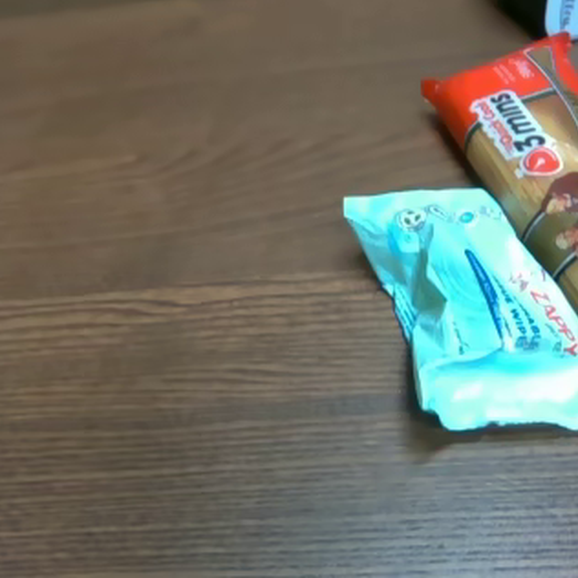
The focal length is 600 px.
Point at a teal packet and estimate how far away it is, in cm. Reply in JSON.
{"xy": [509, 364], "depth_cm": 23.4}
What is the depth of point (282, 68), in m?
0.46
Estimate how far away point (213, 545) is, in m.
0.22
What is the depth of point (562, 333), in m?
0.23
